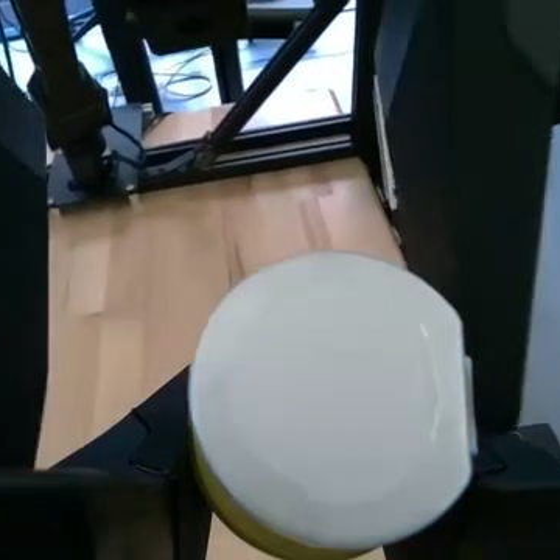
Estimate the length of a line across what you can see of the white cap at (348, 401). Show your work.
True size ≈ 2.5 cm
Opposite edges: (190, 414), (466, 392)
Apparent size = √((466 − 190)² + (414 − 392)²) = 277 px
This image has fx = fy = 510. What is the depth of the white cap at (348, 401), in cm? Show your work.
Depth = focal length × true size ÷ apparent size = 510 × 2.5 ÷ 277 = 4.6 cm
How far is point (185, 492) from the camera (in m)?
0.066
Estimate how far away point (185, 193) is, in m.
0.664
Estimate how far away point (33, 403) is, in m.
0.070
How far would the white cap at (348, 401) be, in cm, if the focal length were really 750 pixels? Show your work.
Depth = focal length × true size ÷ apparent size = 750 × 2.5 ÷ 277 = 6.8 cm
